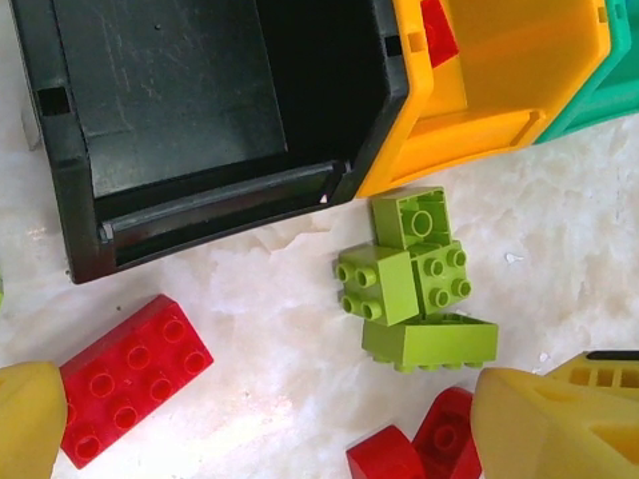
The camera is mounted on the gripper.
<question>Measured horizontally, which side edge of the photo is a longer distance from the red lego at 154,352: right or left?
(A) left
(B) right</question>
<answer>B</answer>
<question>Sliding the red lego at 154,352 straight sideways in the image until it meets the lime brick at 375,275, which direction would it travel: left or right?
(A) right
(B) left</question>
<answer>A</answer>
